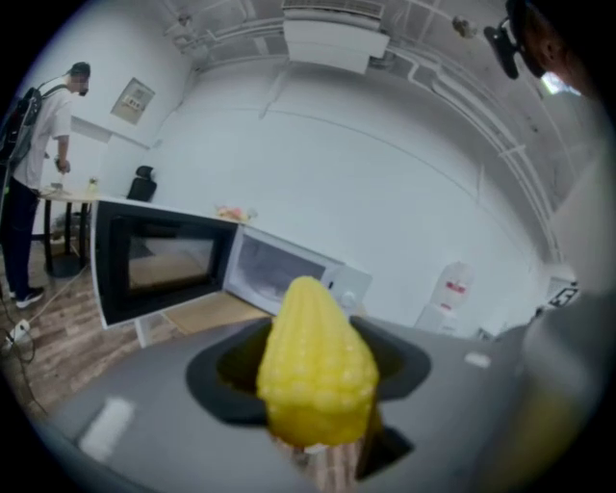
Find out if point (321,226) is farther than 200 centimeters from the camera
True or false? False.
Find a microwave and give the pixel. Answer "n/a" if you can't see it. (289,274)
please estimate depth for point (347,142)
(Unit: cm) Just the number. 115
